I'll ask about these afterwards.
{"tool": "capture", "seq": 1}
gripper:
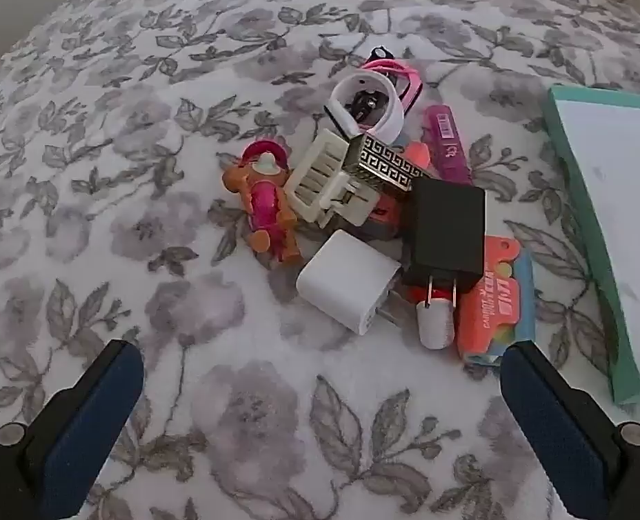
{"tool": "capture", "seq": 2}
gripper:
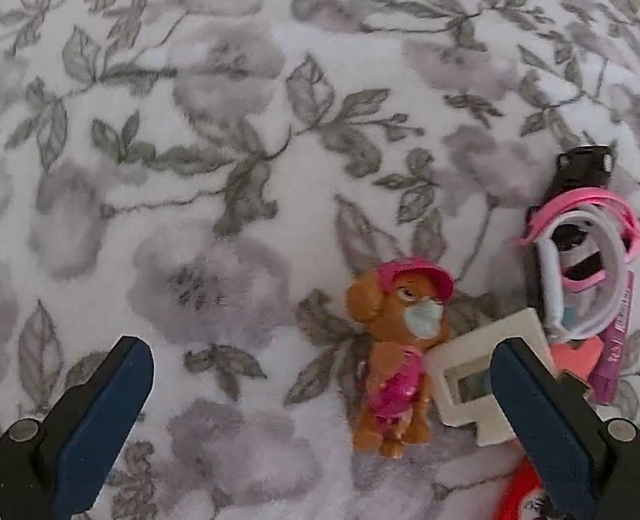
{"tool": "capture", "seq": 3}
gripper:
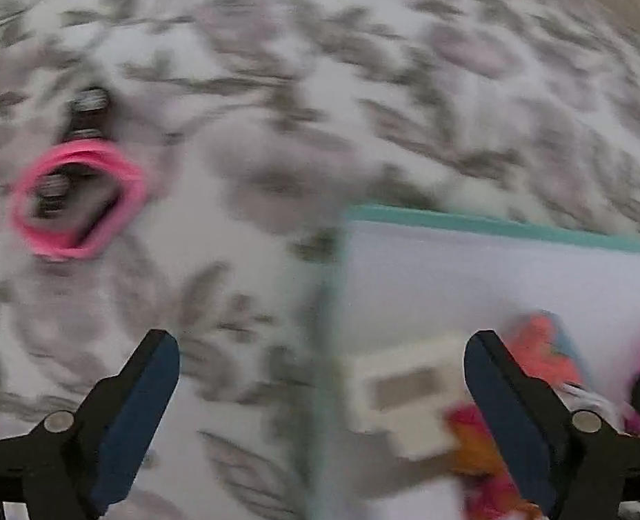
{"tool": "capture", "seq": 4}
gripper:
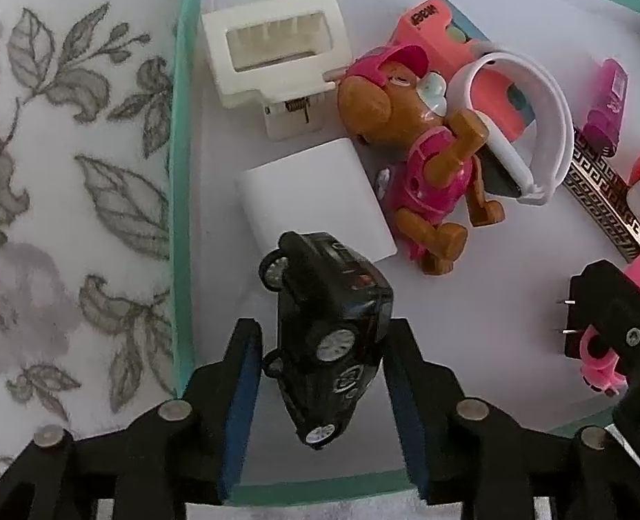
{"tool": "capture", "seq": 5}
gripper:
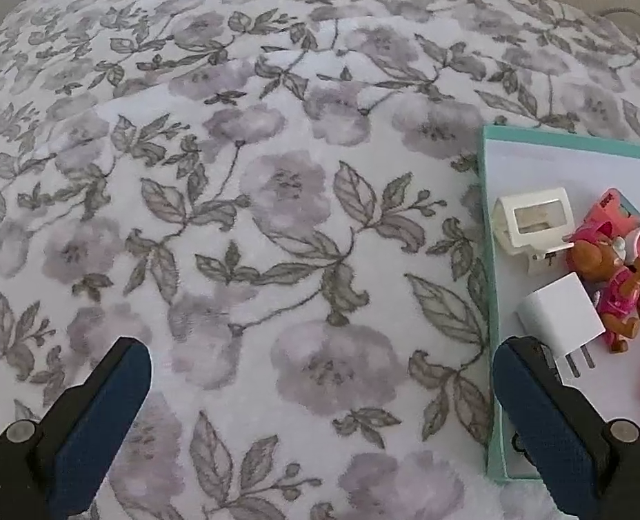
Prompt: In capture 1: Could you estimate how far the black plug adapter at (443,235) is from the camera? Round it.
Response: 20 centimetres

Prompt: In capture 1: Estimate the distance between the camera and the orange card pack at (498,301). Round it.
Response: 20 centimetres

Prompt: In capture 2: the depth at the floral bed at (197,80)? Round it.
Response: 21 centimetres

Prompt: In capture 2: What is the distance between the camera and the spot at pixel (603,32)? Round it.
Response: 27 centimetres

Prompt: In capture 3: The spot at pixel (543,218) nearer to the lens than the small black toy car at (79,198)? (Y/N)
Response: N

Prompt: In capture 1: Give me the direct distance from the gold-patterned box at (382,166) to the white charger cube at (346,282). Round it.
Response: 6 centimetres

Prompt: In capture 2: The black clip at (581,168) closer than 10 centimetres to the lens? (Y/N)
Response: N

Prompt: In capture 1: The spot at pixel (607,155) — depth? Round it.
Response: 26 centimetres

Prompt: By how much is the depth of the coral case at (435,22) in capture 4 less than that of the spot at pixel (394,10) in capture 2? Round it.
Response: 9 centimetres

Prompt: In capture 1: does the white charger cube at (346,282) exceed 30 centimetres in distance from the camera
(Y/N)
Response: N

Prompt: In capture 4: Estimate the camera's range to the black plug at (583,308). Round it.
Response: 12 centimetres

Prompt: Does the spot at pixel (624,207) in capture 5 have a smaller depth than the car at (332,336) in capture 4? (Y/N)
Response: N

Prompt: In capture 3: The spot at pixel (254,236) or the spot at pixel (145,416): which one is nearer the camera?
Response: the spot at pixel (145,416)

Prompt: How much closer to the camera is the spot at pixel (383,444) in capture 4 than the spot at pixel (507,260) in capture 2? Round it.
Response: 5 centimetres

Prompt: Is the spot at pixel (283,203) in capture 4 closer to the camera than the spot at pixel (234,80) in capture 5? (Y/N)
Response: Y

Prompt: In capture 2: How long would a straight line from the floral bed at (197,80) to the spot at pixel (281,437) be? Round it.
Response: 19 centimetres

